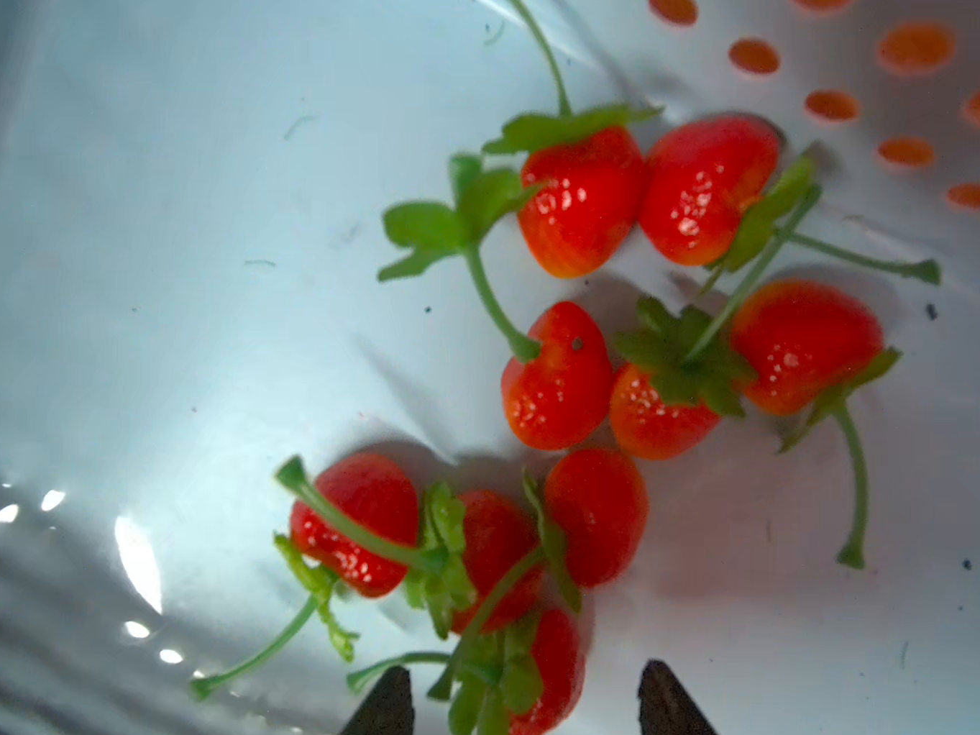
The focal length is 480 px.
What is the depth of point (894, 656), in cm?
11.9
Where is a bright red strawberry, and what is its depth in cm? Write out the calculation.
Pixel: (712, 163)
Edge pixels: (650, 151), (746, 207)
Span in pixels = √((746 − 650)² + (207 − 151)²) = 111 px
Real span ≈ 2.1 cm
Distance from the camera = focal length × real span ÷ span in pixels = 480 × 2.1 ÷ 111 = 9.1 cm
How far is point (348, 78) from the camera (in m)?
0.094
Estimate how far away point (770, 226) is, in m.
0.087
